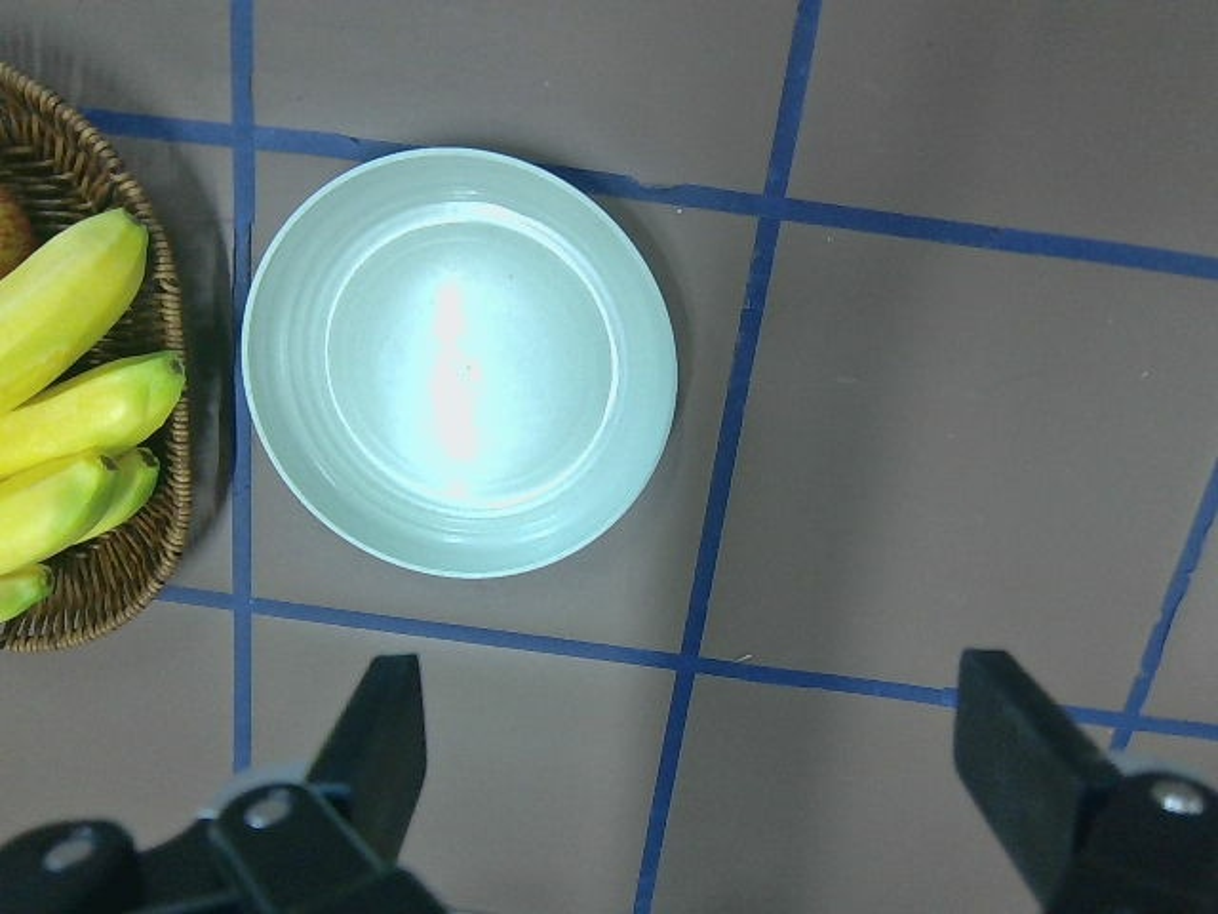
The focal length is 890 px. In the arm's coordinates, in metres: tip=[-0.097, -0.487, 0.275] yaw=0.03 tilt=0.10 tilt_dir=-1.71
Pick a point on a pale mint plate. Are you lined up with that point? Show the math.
Pale mint plate: at (459, 353)
Going straight down, the gripper lands at: (670, 373)
Gap right in the picture ≈ -0.098 m
Gap up in the picture ≈ 0.007 m
Picture right, in the arm's axes = (cos(yaw), sin(yaw)) = (cos(0.03), sin(0.03)) = (1.000, 0.030)
Picture up, in the arm's axes = (-sin(yaw), cos(yaw)) = (-0.030, 1.000)
Move = gap right × picture right + gap up × picture up = -0.098 × (1.000, 0.030) + 0.007 × (-0.030, 1.000) = (-0.098, 0.004) m
Target = tip + move = (-0.097, -0.487) + (-0.098, 0.004) = (-0.195, -0.483) m
Distance to move = √((-0.098)² + 0.004²) = 0.098 m
Lined up (within 0.02 m)? 0.098 ≥ 0.02, so no
